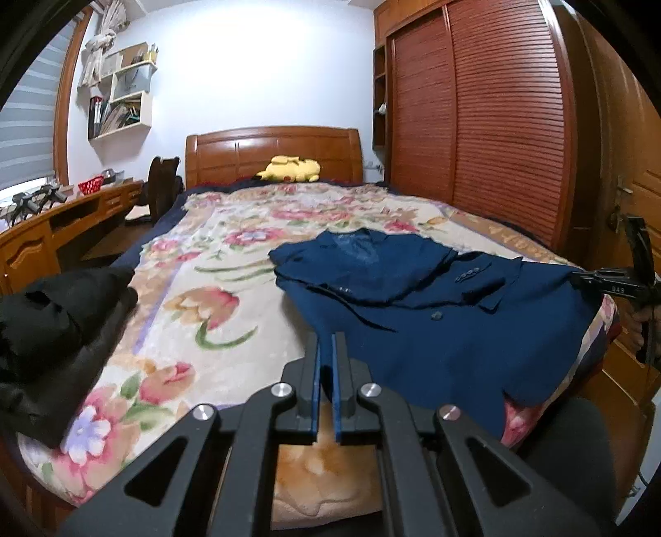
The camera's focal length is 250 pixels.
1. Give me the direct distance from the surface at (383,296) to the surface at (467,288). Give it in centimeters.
16.1 cm.
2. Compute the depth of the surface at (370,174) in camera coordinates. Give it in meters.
2.270 m.
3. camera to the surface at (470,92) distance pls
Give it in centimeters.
90.6 cm.
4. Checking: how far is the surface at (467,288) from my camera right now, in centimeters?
41.8 cm.
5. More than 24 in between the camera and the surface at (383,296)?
No.
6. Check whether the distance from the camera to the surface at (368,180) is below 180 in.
Yes.
